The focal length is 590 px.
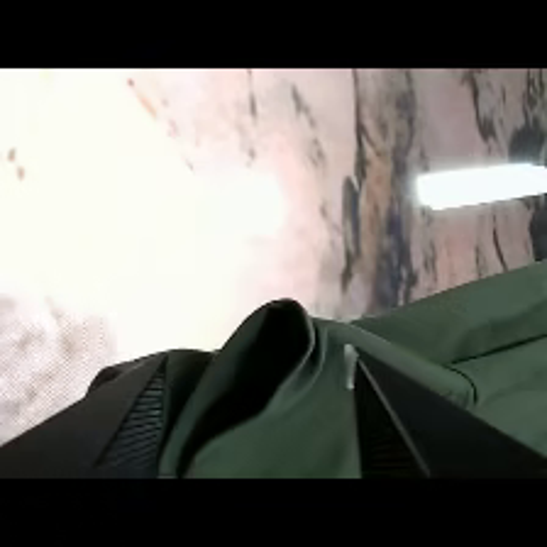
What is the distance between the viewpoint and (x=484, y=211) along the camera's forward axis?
0.457 m

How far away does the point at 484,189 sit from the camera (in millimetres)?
459

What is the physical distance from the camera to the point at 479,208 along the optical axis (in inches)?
17.88

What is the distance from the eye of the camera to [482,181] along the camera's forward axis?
0.458 meters
